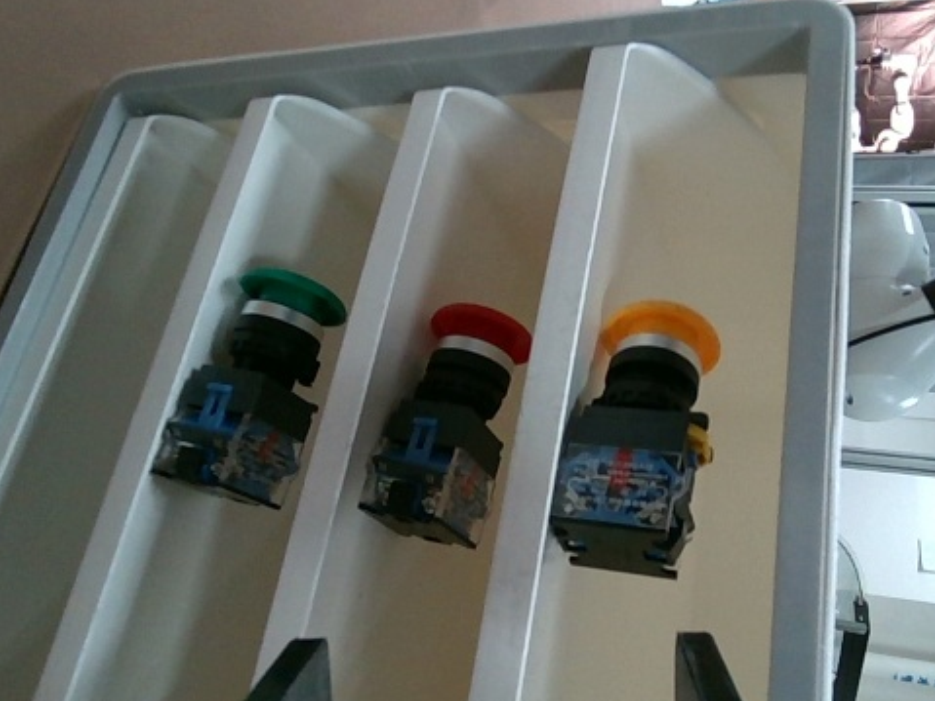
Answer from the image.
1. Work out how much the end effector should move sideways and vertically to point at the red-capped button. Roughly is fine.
The end effector points straight at the red-capped button after shifting 2 cm to the left and 7 cm up.
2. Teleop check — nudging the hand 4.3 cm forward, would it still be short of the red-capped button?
yep
